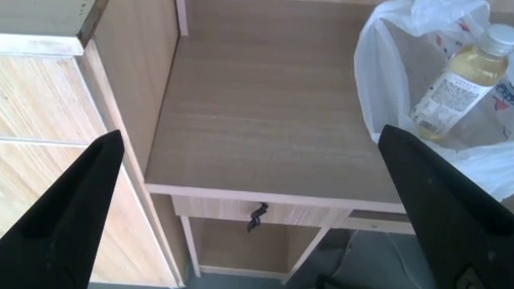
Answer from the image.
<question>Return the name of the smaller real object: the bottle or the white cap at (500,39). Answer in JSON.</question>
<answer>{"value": "white cap"}</answer>
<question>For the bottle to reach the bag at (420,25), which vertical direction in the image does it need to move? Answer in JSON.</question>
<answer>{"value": "up"}</answer>
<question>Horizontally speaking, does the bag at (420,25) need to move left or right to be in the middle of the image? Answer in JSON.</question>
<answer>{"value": "left"}</answer>
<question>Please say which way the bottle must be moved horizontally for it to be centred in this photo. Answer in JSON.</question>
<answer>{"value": "left"}</answer>
